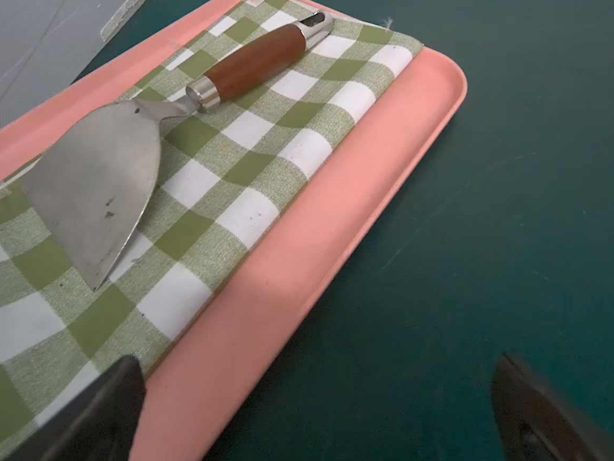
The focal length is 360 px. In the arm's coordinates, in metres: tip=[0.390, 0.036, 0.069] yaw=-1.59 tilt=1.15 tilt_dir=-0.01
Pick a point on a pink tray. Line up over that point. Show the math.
Pink tray: pixel (212, 369)
Going straight down, the gripper lands at: (320, 417)
Offset right in the picture: about -0.043 m
Offset up in the picture: about 0.015 m
Picture right, in the arm's axes = (cos(yaw), sin(yaw)) = (cos(-1.59), sin(-1.59)) = (-0.019, -1.000)
Picture up, in the arm's axes = (-sin(yaw), cos(yaw)) = (1.000, -0.019)
Move = offset right * picture right + offset up * picture up = -0.043 * (-0.019, -1.000) + 0.015 * (1.000, -0.019) = (0.016, 0.043) m
New position = tip + move = (0.390, 0.036) + (0.016, 0.043) = (0.406, 0.079) m
Distance to move = sqrt(0.016^2 + 0.043^2) = 0.046 m
Already lined up (within 0.02 m)? 0.046 >= 0.02, so no
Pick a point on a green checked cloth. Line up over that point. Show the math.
Green checked cloth: pixel (7, 331)
Going straight down, the gripper lands at: (320, 417)
Offset right in the picture: about -0.128 m
Offset up in the picture: about 0.027 m
Picture right, in the arm's axes = (cos(yaw), sin(yaw)) = (cos(-1.59), sin(-1.59)) = (-0.019, -1.000)
Picture up, in the arm's axes = (-sin(yaw), cos(yaw)) = (1.000, -0.019)
Move = offset right * picture right + offset up * picture up = -0.128 * (-0.019, -1.000) + 0.027 * (1.000, -0.019) = (0.029, 0.127) m
New position = tip + move = (0.390, 0.036) + (0.029, 0.127) = (0.419, 0.163) m
Distance to move = sqrt(0.029^2 + 0.127^2) = 0.130 m
Already lined up (within 0.02 m)? 0.130 >= 0.02, so no
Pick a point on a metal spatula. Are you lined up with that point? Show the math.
Metal spatula: pixel (88, 185)
Going straight down, the gripper lands at: (320, 417)
Offset right in the picture: about -0.116 m
Offset up in the picture: about 0.092 m
Picture right, in the arm's axes = (cos(yaw), sin(yaw)) = (cos(-1.59), sin(-1.59)) = (-0.019, -1.000)
Picture up, in the arm's axes = (-sin(yaw), cos(yaw)) = (1.000, -0.019)
Move = offset right * picture right + offset up * picture up = -0.116 * (-0.019, -1.000) + 0.092 * (1.000, -0.019) = (0.094, 0.114) m
New position = tip + move = (0.390, 0.036) + (0.094, 0.114) = (0.484, 0.150) m
Distance to move = sqrt(0.094^2 + 0.114^2) = 0.148 m
Lined up (within 0.02 m)? 0.148 >= 0.02, so no
